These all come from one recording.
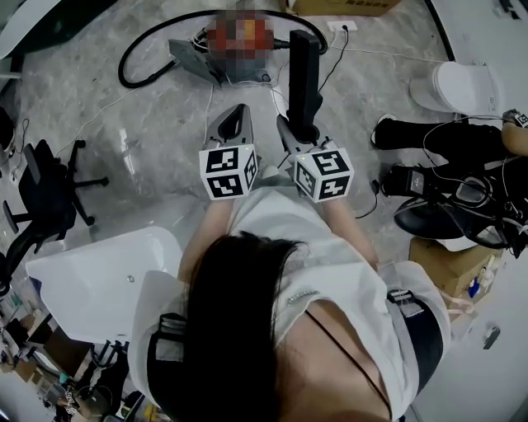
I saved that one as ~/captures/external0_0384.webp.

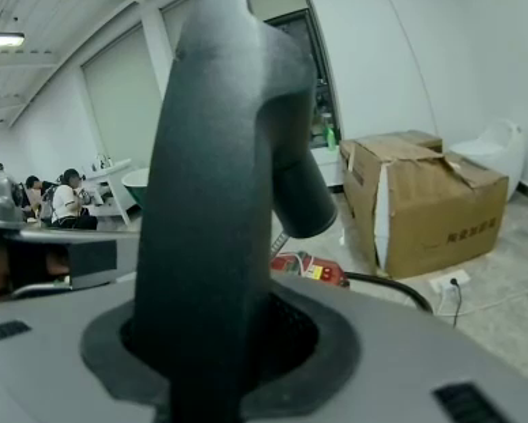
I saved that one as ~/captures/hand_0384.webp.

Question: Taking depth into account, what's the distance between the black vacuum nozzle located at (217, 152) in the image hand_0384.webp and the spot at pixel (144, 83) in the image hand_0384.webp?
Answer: 2.91 m

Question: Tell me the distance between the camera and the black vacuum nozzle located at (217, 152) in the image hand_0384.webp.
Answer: 0.06 m

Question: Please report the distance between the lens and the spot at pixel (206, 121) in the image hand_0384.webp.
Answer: 0.06 m

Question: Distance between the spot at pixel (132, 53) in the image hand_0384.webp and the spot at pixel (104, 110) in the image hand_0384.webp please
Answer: 1.04 m

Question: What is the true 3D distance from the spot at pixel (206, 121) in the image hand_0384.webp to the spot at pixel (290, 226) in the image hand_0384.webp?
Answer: 0.09 m

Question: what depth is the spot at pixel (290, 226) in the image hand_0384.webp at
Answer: 0.13 m

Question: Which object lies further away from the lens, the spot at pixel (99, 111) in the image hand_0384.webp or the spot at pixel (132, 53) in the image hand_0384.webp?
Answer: the spot at pixel (99, 111) in the image hand_0384.webp

